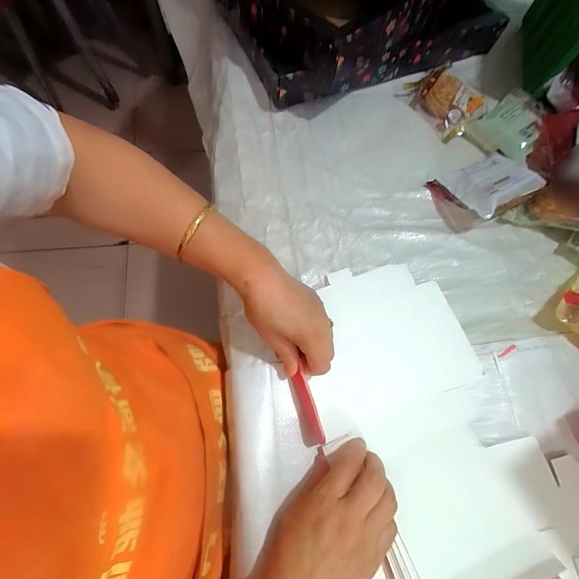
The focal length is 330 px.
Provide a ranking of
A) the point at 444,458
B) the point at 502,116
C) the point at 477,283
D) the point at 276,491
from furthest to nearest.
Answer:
the point at 502,116 > the point at 477,283 > the point at 444,458 > the point at 276,491

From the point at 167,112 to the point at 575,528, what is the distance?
1.938 m

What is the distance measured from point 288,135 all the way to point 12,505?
52.5 centimetres

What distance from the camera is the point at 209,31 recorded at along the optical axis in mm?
692

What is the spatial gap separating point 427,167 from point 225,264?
38.0cm

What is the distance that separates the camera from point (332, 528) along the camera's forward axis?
279mm

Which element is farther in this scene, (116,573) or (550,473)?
(550,473)

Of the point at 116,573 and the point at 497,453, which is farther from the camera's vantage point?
the point at 497,453

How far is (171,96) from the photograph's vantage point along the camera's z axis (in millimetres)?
1539

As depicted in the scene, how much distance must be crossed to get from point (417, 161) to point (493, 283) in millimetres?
219

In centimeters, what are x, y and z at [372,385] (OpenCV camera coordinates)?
(10.6, 12.3, 41.9)

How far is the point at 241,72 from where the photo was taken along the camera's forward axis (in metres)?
0.567

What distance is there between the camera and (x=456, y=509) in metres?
0.341

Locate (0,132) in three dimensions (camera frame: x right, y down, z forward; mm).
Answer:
(-185, -101, 209)

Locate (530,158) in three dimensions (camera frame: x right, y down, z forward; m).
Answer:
(0.359, -0.196, 0.486)

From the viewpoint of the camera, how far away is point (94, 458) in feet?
0.606

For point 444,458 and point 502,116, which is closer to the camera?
point 444,458

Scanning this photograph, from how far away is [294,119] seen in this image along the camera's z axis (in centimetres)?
53.2

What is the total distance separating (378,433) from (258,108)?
518mm

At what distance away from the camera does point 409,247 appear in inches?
17.59

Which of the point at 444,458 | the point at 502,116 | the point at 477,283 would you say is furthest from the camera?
the point at 502,116

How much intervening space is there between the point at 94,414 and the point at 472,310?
427mm

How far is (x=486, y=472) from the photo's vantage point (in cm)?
35.2
